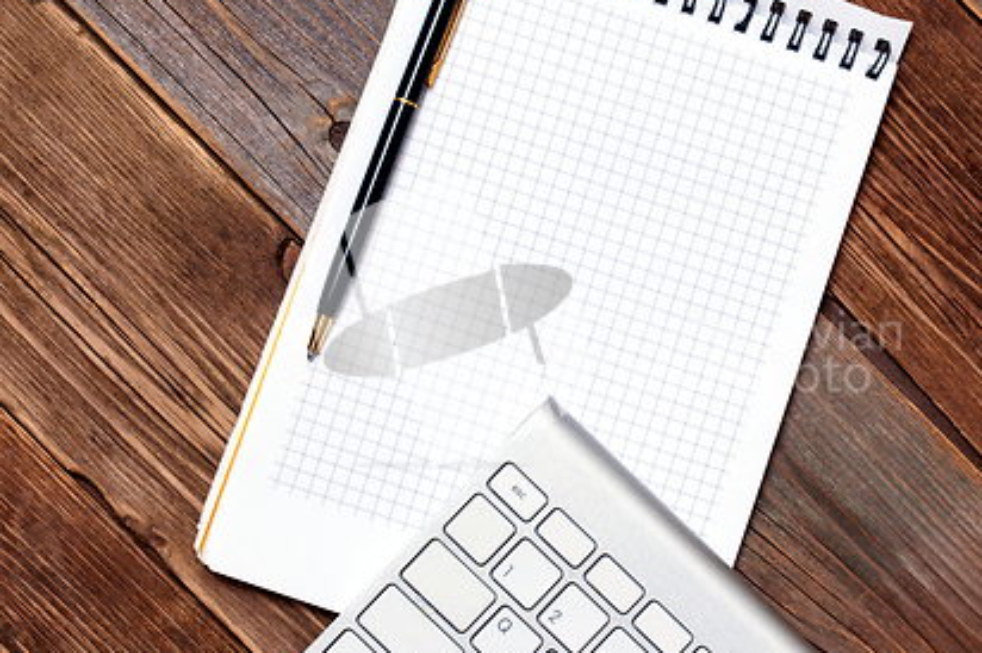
breadth of the pen barrel at 365,210 ... 0.3 in
